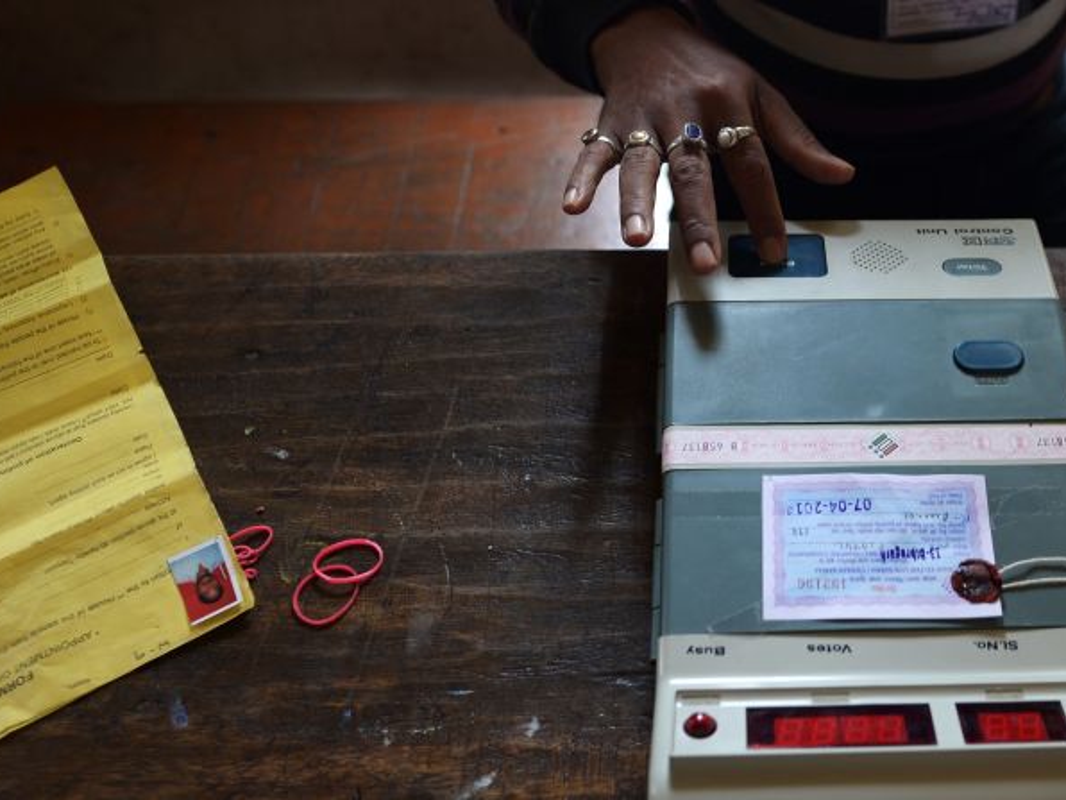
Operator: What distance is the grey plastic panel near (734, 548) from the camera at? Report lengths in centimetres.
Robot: 77.6 cm
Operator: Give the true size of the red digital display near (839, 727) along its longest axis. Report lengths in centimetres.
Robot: 8.5 cm
